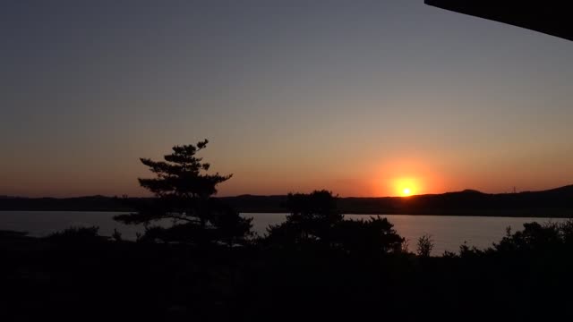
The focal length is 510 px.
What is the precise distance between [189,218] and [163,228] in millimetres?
2419

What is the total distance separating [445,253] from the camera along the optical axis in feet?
26.5

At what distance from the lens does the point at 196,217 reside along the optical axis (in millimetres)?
39281

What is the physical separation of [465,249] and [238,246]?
32538 millimetres

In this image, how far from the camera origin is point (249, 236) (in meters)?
38.2

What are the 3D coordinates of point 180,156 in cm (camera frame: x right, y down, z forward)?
(-795, -30, 3856)

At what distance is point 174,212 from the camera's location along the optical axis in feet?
125

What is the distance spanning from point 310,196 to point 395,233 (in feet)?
24.7

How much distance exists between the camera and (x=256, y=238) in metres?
37.3

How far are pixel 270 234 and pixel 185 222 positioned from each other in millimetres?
7775

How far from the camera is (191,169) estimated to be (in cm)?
3866

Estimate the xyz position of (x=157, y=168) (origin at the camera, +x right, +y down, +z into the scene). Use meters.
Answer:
(-9.69, 0.57, 38.56)

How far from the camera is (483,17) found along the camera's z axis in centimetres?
322

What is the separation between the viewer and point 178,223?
38781mm

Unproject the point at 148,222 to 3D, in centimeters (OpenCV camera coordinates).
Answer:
(-1016, 450, 3781)

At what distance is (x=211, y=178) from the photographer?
127 ft
